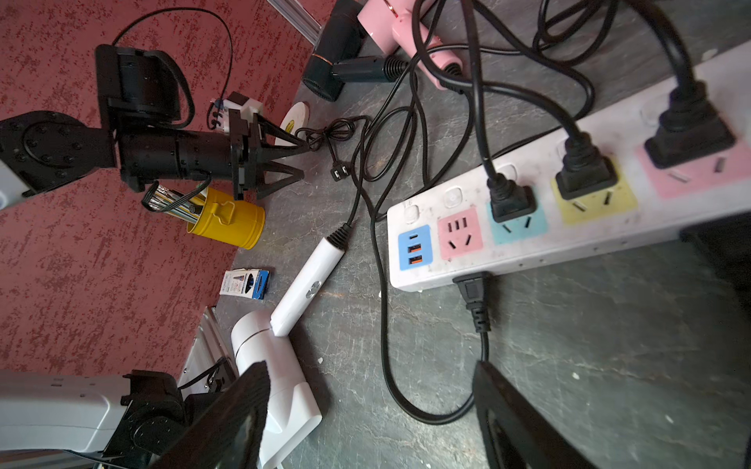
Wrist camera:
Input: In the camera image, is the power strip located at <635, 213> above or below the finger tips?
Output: above
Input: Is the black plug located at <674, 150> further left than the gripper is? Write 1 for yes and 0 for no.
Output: 0
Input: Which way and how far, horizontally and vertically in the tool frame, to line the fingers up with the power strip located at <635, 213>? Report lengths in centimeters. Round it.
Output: 14 centimeters to the right, then 3 centimeters up
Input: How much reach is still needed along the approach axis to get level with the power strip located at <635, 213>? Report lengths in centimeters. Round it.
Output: 7 centimeters
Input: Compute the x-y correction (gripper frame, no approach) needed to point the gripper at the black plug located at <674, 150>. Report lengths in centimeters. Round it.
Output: 15 centimeters to the right, then 6 centimeters up
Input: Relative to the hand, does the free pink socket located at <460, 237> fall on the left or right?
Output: right
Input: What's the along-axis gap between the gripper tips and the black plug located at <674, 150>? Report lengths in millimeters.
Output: 72 millimeters
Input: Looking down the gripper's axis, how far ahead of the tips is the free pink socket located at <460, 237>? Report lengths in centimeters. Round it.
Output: 12 centimeters
